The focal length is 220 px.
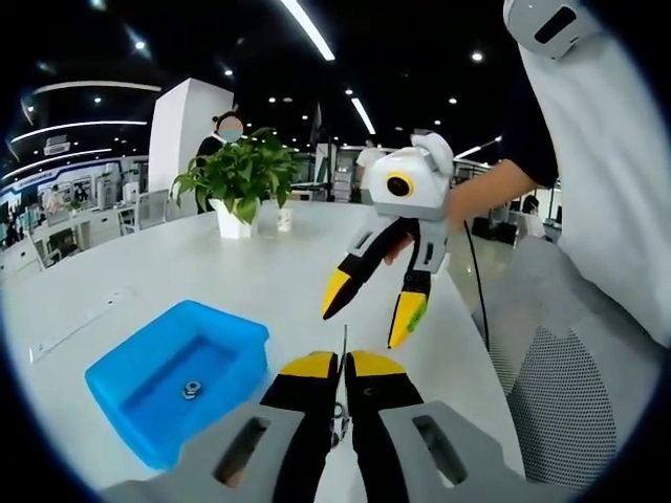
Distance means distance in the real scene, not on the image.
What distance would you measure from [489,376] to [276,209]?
1281 millimetres

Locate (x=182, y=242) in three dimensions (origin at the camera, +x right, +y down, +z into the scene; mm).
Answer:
(-497, -30, 574)

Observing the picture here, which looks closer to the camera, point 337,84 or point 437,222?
point 437,222

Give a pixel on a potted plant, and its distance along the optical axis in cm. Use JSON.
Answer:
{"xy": [239, 183], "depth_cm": 53.2}

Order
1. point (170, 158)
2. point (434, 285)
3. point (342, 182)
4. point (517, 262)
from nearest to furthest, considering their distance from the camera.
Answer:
point (517, 262) → point (434, 285) → point (170, 158) → point (342, 182)

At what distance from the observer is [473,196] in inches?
9.74

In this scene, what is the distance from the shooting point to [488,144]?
13.493 ft

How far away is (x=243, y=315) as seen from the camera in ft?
0.921

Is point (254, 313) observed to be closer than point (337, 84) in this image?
Yes

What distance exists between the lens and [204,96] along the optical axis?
2.193 metres

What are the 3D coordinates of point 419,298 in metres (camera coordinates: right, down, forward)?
(0.065, 0.037, 0.169)

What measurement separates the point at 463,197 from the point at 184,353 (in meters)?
0.388

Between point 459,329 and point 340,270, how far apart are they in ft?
0.660

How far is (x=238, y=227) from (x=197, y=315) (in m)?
0.470

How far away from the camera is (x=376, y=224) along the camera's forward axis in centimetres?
23.7

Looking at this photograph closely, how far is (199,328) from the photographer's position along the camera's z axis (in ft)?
0.697

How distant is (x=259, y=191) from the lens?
0.569 metres

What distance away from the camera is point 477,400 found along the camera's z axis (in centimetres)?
15.1

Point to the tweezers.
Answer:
(343, 362)
